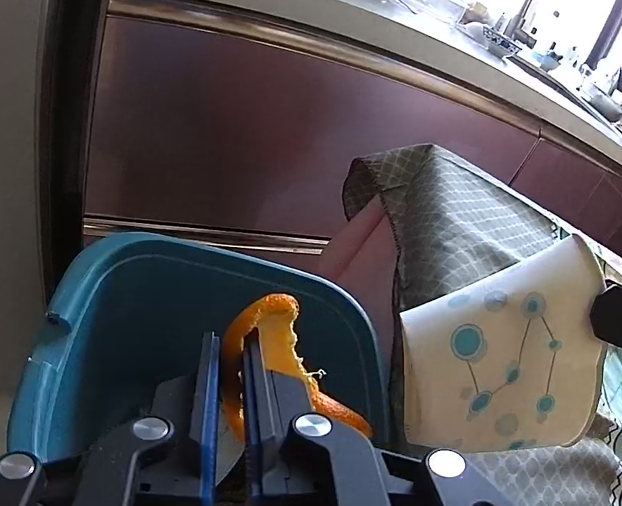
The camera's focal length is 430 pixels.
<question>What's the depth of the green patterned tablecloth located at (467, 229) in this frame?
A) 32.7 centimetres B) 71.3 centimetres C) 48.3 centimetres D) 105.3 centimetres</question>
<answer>A) 32.7 centimetres</answer>
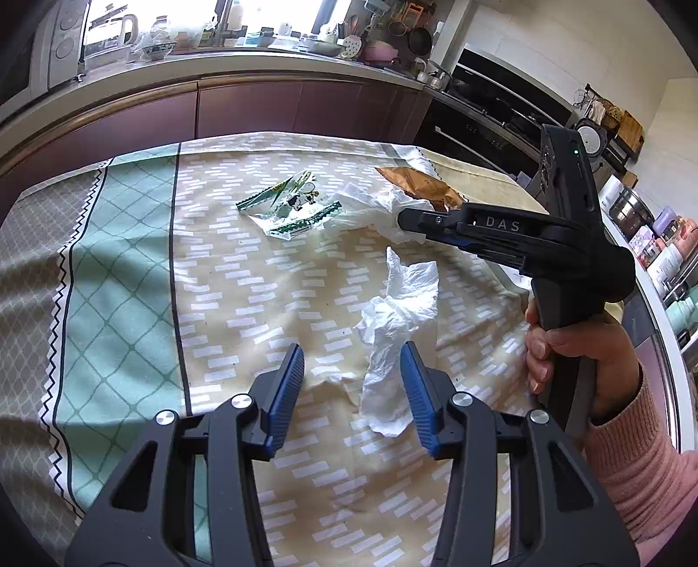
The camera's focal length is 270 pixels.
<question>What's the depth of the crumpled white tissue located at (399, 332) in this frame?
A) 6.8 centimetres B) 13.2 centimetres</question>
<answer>B) 13.2 centimetres</answer>
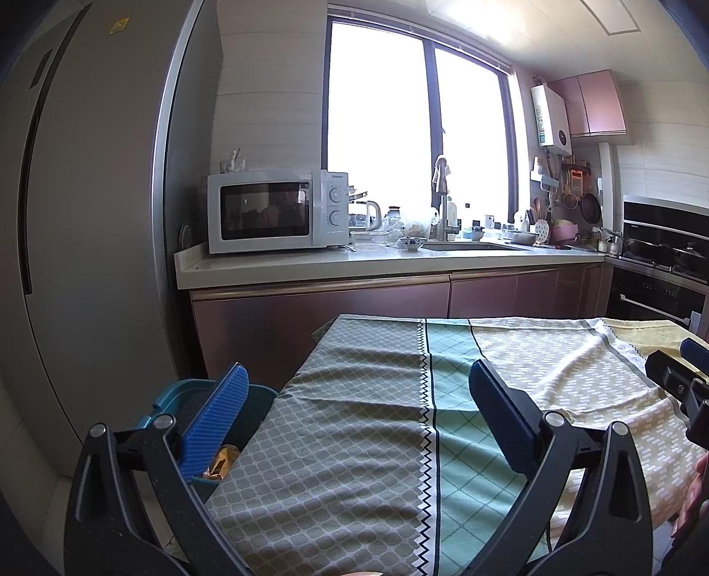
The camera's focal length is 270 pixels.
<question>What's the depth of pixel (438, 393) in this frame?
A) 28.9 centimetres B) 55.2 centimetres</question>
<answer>A) 28.9 centimetres</answer>
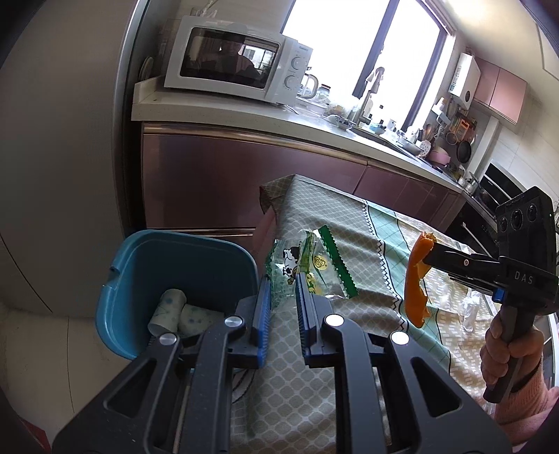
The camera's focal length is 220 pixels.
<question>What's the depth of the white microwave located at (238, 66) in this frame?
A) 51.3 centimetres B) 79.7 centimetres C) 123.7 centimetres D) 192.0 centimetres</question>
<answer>A) 51.3 centimetres</answer>
